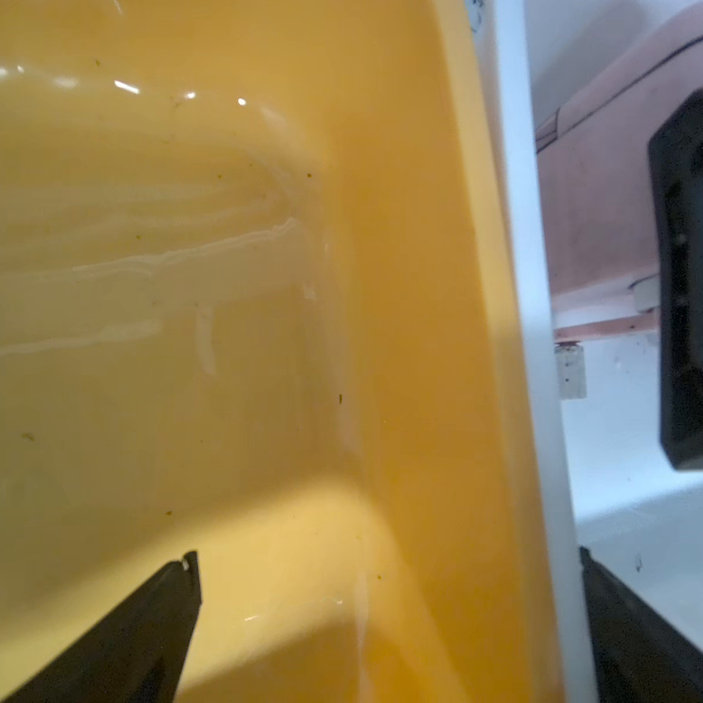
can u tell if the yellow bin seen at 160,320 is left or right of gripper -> Left, judging by the image.
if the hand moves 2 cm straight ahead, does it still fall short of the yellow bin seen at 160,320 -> yes
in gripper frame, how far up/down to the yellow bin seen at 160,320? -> It's 4.6 cm up.
